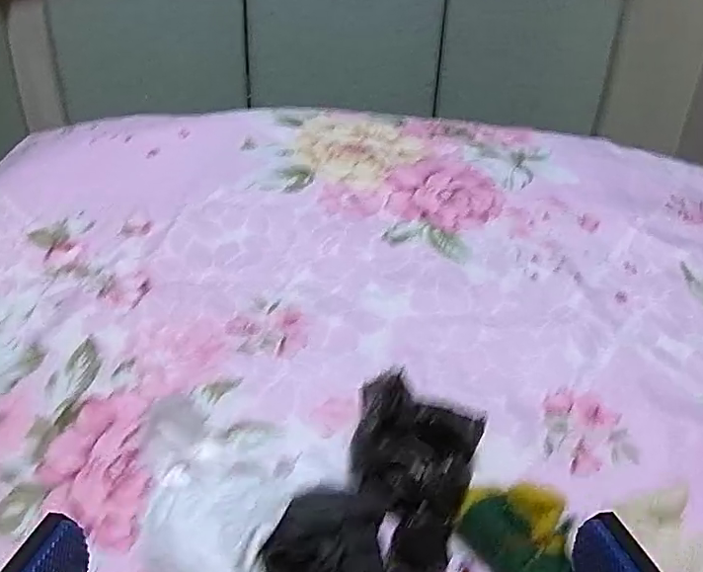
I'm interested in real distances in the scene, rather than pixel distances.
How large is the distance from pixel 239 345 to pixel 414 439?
0.369 feet

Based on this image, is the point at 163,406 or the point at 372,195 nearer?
the point at 163,406

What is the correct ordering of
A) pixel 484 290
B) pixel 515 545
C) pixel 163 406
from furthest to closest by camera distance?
pixel 484 290
pixel 163 406
pixel 515 545

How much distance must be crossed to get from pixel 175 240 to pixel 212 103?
2.721 feet

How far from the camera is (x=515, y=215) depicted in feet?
1.290

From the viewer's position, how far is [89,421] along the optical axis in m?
0.253

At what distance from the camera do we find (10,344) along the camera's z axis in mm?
284

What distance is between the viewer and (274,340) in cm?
30.0

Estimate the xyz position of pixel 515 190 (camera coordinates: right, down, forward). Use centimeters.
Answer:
(11.6, -6.9, 41.7)

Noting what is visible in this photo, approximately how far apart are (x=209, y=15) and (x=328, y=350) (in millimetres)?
900

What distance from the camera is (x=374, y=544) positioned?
172 millimetres

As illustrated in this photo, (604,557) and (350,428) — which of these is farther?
(350,428)

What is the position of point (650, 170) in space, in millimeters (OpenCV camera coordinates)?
(255, -104, 472)

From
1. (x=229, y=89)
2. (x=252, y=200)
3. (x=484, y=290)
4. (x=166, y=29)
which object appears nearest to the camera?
(x=484, y=290)

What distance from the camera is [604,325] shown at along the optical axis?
0.323 meters

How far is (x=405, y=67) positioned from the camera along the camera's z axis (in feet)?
3.645

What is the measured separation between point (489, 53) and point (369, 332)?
970 millimetres

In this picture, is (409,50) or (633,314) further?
(409,50)

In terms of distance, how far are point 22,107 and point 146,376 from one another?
3.309ft

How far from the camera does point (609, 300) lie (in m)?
0.339

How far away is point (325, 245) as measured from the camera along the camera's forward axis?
1.172 feet

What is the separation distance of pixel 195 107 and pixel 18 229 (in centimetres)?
81.6

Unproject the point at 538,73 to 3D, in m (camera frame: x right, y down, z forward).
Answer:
(0.379, -0.437, 1.148)
